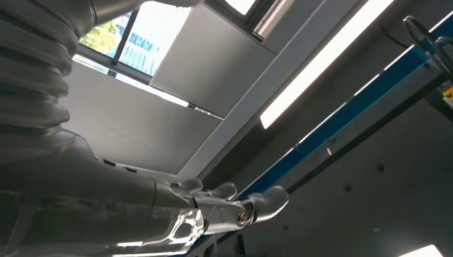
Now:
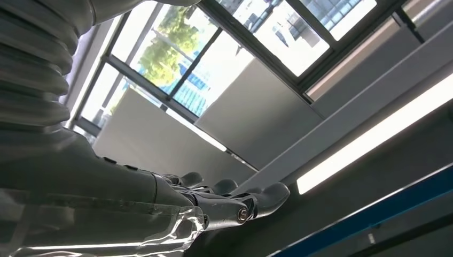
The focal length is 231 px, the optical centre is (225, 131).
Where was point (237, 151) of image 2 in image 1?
[200, 104]
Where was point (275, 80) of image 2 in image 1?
[222, 22]
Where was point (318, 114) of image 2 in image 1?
[269, 50]
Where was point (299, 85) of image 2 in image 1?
[248, 24]
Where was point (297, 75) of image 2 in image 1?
[244, 13]
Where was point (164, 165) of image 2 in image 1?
[128, 133]
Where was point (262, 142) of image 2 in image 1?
[222, 89]
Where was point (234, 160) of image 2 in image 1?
[199, 114]
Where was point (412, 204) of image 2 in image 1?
[357, 112]
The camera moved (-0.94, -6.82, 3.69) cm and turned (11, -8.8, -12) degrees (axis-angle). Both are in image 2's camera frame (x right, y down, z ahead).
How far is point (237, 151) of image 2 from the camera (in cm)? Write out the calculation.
Match in image 1: (200, 104)
Lens distortion: small
Without the rotation = (200, 104) rotated by (-11, 8.8, 12) degrees = (237, 147)
Shift in y = 147 - 151 = -4 px, too small to triangulate
Estimated depth ≈ 388.3 cm
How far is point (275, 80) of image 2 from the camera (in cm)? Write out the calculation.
Match in image 1: (222, 22)
Lens distortion: small
Without the rotation = (222, 22) rotated by (-11, 8.8, 12) degrees = (274, 76)
Shift in y = 76 - 80 = -4 px, too small to triangulate
Estimated depth ≈ 318.1 cm
